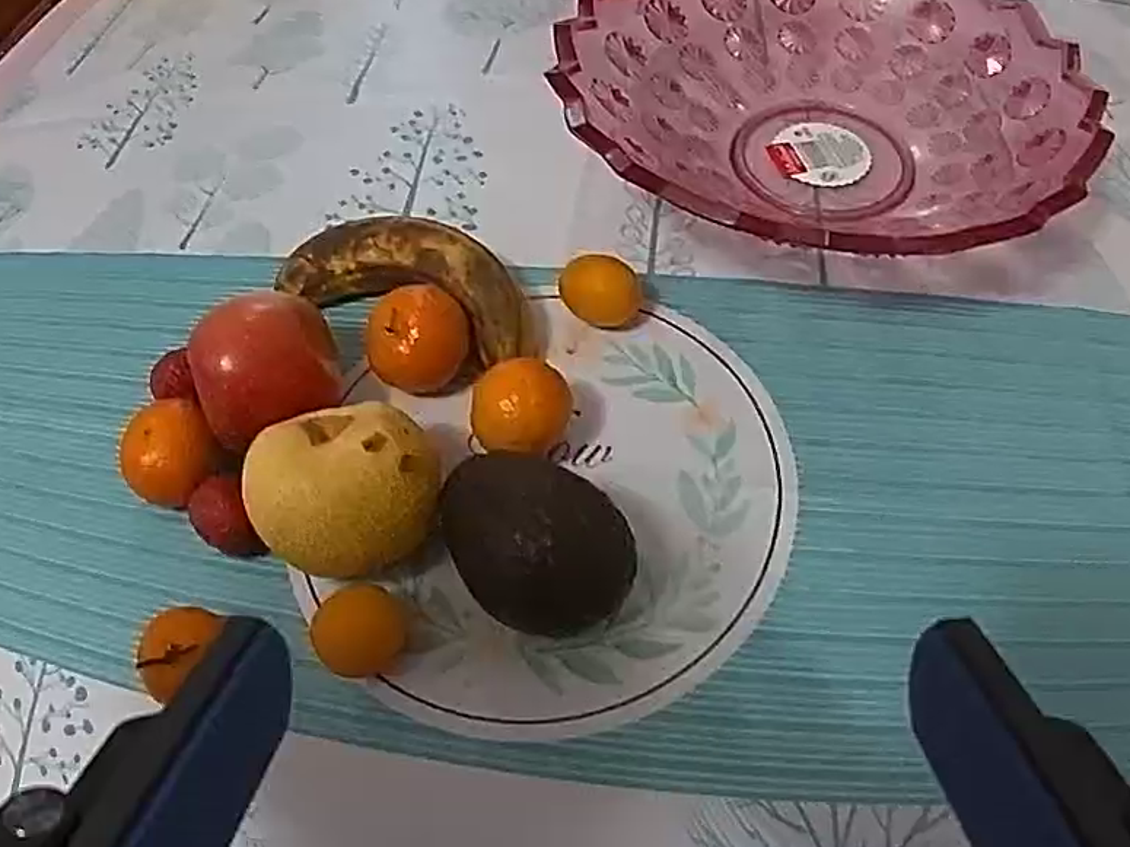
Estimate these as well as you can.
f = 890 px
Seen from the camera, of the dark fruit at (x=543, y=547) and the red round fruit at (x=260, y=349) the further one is the red round fruit.
